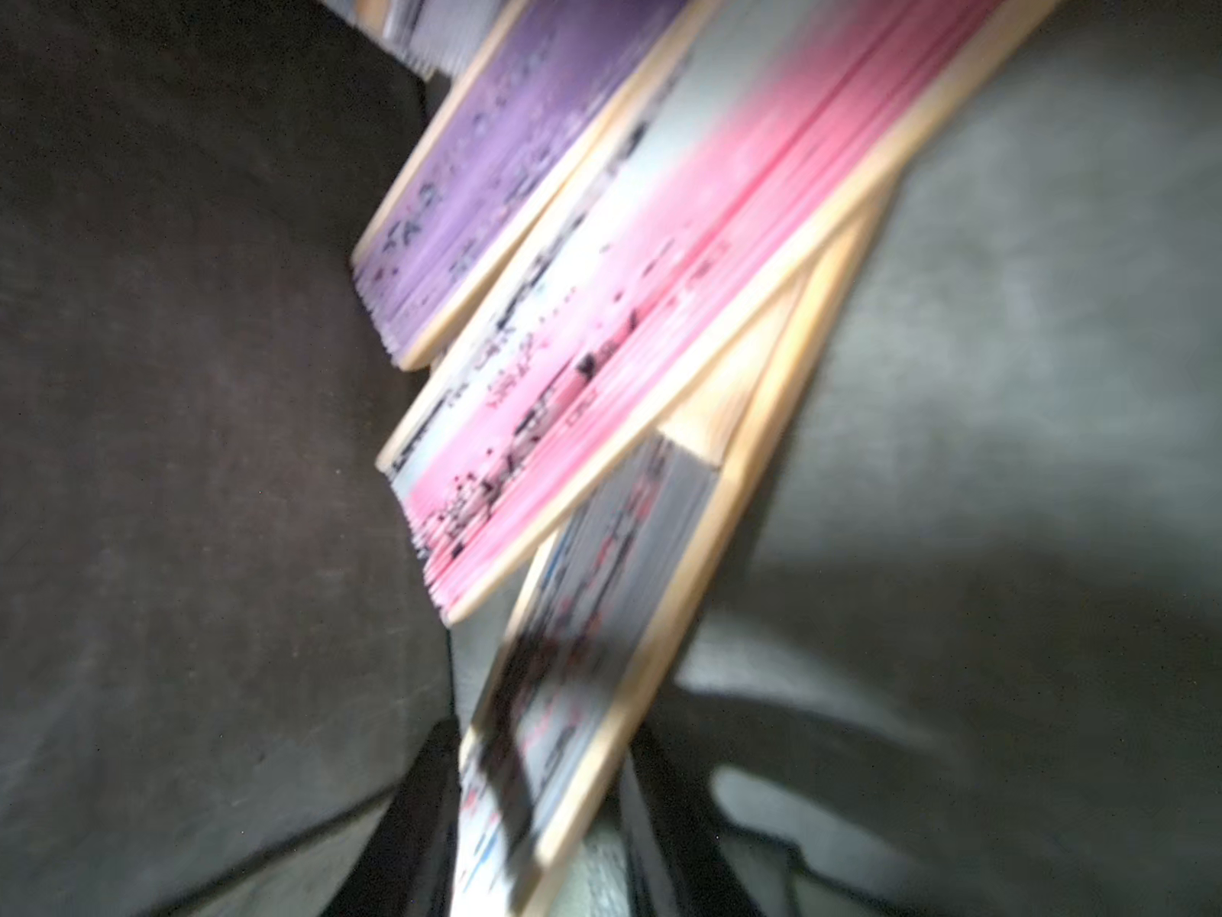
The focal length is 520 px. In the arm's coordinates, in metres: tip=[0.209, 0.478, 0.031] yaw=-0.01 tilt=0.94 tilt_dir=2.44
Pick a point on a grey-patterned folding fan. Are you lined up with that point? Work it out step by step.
Grey-patterned folding fan: pixel (592, 659)
Spot straight below the gripper: (539, 747)
Error right in the picture ~ 0.014 m
Error up in the picture ~ 0.018 m
Picture right, in the arm's axes = (cos(yaw), sin(yaw)) = (cos(-0.01), sin(-0.01)) = (1.000, -0.010)
Picture up, in the arm's axes = (-sin(yaw), cos(yaw)) = (0.010, 1.000)
Move = error right * picture right + error up * picture up = 0.014 * (1.000, -0.010) + 0.018 * (0.010, 1.000) = (0.014, 0.018) m
Target = tip + move = (0.209, 0.478) + (0.014, 0.018) = (0.223, 0.496) m
Length of the move = sqrt(0.014**2 + 0.018**2) = 0.023 m
Lined up (within 0.02 m)? 0.023 >= 0.02, so no
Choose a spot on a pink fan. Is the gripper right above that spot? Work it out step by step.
Pink fan: pixel (599, 357)
Spot straight below the gripper: (539, 747)
Error right in the picture ~ 0.023 m
Error up in the picture ~ 0.063 m
Picture right, in the arm's axes = (cos(yaw), sin(yaw)) = (cos(-0.01), sin(-0.01)) = (1.000, -0.010)
Picture up, in the arm's axes = (-sin(yaw), cos(yaw)) = (0.010, 1.000)
Move = error right * picture right + error up * picture up = 0.023 * (1.000, -0.010) + 0.063 * (0.010, 1.000) = (0.024, 0.063) m
Target = tip + move = (0.209, 0.478) + (0.024, 0.063) = (0.233, 0.541) m
Length of the move = sqrt(0.024**2 + 0.063**2) = 0.067 m
Lined up (within 0.02 m)? 0.067 >= 0.02, so no
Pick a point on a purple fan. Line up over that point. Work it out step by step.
Purple fan: pixel (489, 181)
Spot straight below the gripper: (539, 747)
Error right in the picture ~ 0.002 m
Error up in the picture ~ 0.095 m
Picture right, in the arm's axes = (cos(yaw), sin(yaw)) = (cos(-0.01), sin(-0.01)) = (1.000, -0.010)
Picture up, in the arm's axes = (-sin(yaw), cos(yaw)) = (0.010, 1.000)
Move = error right * picture right + error up * picture up = 0.002 * (1.000, -0.010) + 0.095 * (0.010, 1.000) = (0.003, 0.095) m
Target = tip + move = (0.209, 0.478) + (0.003, 0.095) = (0.212, 0.573) m
Length of the move = sqrt(0.003**2 + 0.095**2) = 0.095 m
Already lined up (within 0.02 m)? 0.095 >= 0.02, so no
